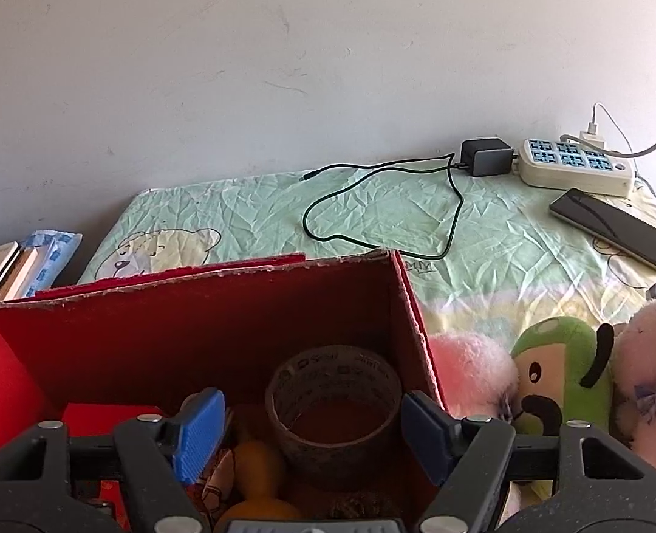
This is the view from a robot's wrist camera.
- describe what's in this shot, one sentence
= A gripper with blue-padded jaws is over an open red box holding a tape roll and other small items, with plush toys beside it and a charger, power strip and phone on a light green sheet behind.
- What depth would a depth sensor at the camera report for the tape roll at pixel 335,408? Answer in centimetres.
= 29
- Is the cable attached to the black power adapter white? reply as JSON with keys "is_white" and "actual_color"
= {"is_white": false, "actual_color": "black"}
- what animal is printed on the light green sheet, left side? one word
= Bear
